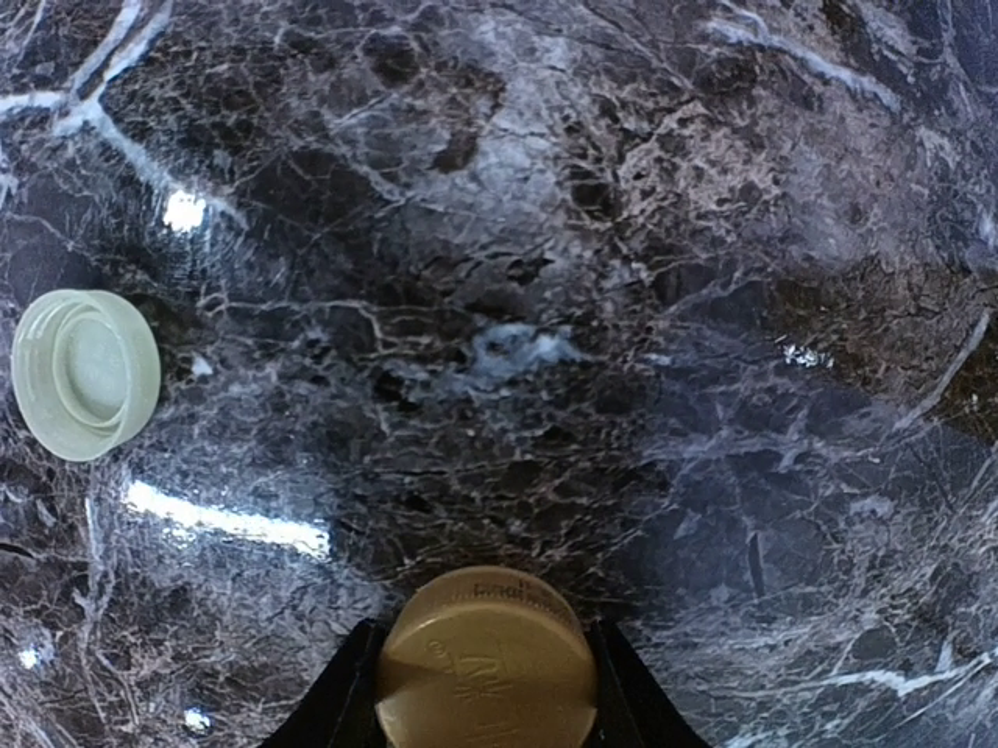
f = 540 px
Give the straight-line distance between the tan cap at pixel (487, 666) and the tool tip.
approx 1.9 centimetres
